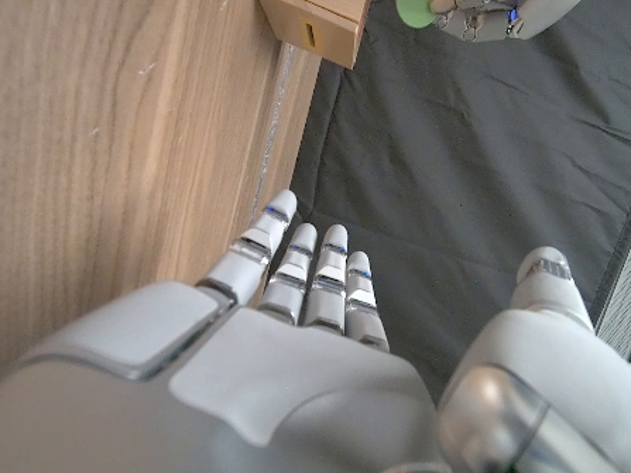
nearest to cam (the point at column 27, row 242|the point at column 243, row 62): the point at column 27, row 242
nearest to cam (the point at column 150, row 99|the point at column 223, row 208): the point at column 150, row 99
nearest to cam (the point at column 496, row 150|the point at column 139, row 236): the point at column 139, row 236
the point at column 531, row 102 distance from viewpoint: 67 centimetres
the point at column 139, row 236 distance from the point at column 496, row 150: 74 centimetres
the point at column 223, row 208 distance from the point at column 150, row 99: 16 centimetres
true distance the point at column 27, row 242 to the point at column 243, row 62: 22 centimetres
